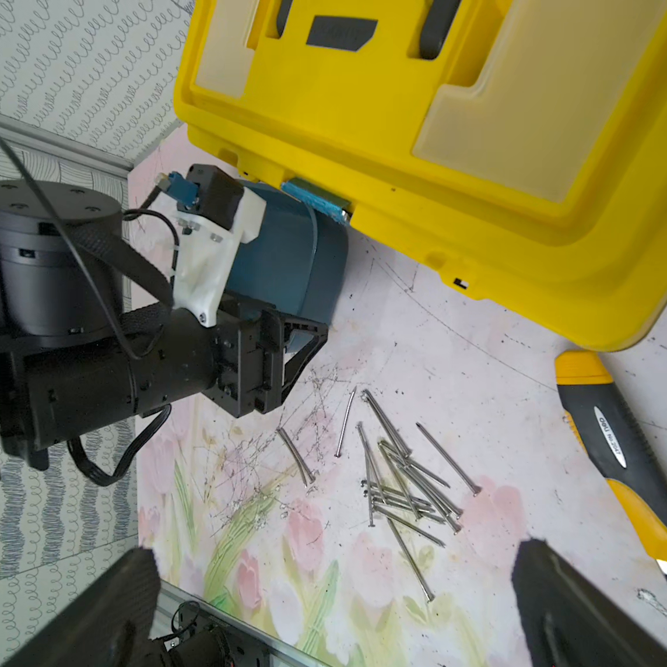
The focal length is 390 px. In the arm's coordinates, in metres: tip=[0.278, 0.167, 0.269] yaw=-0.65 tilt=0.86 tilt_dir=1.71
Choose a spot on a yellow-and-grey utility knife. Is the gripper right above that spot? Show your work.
Yellow-and-grey utility knife: at (603, 424)
Spot straight below the gripper: (555, 445)
Error right in the picture ≈ 0.032 m
Error up in the picture ≈ 0.018 m
Picture right, in the arm's axes = (cos(yaw), sin(yaw)) = (cos(-0.65), sin(-0.65)) = (0.796, -0.605)
Picture up, in the arm's axes = (-sin(yaw), cos(yaw)) = (0.605, 0.796)
Move = error right * picture right + error up * picture up = 0.032 * (0.796, -0.605) + 0.018 * (0.605, 0.796) = (0.036, -0.005) m
Goal = tip + move = (0.278, 0.167) + (0.036, -0.005) = (0.314, 0.162) m
Distance to move = sqrt(0.036^2 + (-0.005)^2) = 0.036 m
Lined up (within 0.02 m)? 0.036 >= 0.02, so no
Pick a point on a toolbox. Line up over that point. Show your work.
Toolbox: at (541, 141)
Spot straight below the gripper: (555, 445)
Error right in the picture ≈ 0.035 m (measured parallel to the ground, though from here the point appears left of the landing spot)
Error up in the picture ≈ 0.123 m
Picture right, in the arm's axes = (cos(yaw), sin(yaw)) = (cos(-0.65), sin(-0.65)) = (0.796, -0.605)
Picture up, in the arm's axes = (-sin(yaw), cos(yaw)) = (0.605, 0.796)
Move = error right * picture right + error up * picture up = 0.035 * (0.796, -0.605) + 0.123 * (0.605, 0.796) = (0.102, 0.077) m
Goal = tip + move = (0.278, 0.167) + (0.102, 0.077) = (0.380, 0.244) m
Distance to move = sqrt(0.102^2 + 0.077^2) = 0.128 m
Lined up before the move (within 0.02 m)? 0.128 >= 0.02, so no
